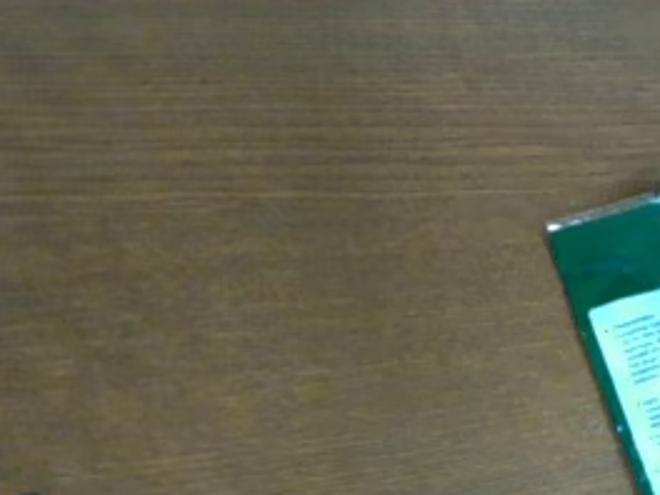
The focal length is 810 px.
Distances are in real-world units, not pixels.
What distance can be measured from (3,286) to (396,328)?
0.16 metres

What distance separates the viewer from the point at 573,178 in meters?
0.38

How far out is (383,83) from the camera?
15.10 inches

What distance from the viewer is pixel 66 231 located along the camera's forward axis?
0.36 m

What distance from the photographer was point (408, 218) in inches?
14.49

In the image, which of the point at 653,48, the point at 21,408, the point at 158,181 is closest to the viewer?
the point at 21,408

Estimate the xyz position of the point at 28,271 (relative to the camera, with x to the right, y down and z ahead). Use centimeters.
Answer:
(-12.0, 1.0, 35.3)

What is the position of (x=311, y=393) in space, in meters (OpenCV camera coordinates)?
(-0.007, 0.061, 0.347)

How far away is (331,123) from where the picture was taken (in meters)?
0.38

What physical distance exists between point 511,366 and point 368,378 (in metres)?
0.06

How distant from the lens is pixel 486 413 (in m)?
0.35

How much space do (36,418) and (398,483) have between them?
146mm

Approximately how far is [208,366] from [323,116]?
4.82 inches

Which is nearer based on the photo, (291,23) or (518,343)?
(518,343)

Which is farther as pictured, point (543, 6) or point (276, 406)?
point (543, 6)

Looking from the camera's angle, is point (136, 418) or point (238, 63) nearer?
point (136, 418)

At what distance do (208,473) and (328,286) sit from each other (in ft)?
0.30

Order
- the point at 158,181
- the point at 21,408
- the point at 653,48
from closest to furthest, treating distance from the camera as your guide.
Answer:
the point at 21,408
the point at 158,181
the point at 653,48

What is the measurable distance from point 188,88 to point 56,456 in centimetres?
16.3

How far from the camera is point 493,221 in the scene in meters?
0.37

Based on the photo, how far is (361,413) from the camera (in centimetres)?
34.5

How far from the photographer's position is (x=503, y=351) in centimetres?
35.5

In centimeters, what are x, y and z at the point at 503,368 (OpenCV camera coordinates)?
(7.7, 5.4, 35.3)
